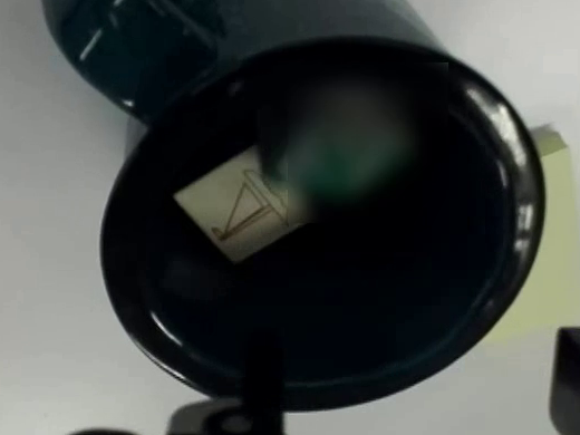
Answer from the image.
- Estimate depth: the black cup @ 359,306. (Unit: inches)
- It's roughly 9.0 in from the lens.
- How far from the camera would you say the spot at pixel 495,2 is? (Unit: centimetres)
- Looks like 26.6 cm.
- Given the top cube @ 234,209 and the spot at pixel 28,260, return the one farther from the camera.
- The spot at pixel 28,260 is the more distant one.
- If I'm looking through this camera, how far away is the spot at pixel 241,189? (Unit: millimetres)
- Estimated at 233 mm.
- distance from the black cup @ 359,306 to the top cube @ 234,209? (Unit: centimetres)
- roughly 4.5 cm
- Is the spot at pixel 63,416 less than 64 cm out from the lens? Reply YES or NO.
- YES.
